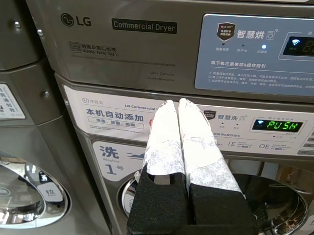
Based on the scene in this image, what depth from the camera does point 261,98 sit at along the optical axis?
1.106ft

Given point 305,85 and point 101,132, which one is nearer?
point 305,85

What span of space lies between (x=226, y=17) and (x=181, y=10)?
0.048 m

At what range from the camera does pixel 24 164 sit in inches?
23.38

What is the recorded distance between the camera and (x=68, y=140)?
55.8 centimetres

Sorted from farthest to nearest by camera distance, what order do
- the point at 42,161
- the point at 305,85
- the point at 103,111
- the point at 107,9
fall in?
the point at 42,161 → the point at 103,111 → the point at 305,85 → the point at 107,9

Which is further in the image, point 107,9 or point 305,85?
point 305,85

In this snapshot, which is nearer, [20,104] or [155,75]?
[155,75]

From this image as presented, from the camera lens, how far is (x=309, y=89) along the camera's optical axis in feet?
1.043

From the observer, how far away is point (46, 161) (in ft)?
1.911

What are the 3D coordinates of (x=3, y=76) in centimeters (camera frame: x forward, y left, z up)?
(40.0, 25.0, 6.6)

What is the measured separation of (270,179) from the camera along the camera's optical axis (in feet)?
1.643

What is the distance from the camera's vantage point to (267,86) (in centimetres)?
32.0

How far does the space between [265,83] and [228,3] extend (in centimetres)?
11.9

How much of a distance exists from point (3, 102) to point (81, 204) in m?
0.440

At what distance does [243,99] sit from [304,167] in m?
0.224

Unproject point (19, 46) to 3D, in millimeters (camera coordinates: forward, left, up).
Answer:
(375, 210, 109)

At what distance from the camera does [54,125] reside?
1.674 ft

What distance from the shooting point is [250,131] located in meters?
0.389

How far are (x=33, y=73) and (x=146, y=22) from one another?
0.794 ft

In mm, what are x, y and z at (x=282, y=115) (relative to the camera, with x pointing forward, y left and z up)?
(357, -182, 3)

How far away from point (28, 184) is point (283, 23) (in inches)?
27.55

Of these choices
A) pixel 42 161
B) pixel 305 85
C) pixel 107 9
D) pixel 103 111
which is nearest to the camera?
pixel 107 9
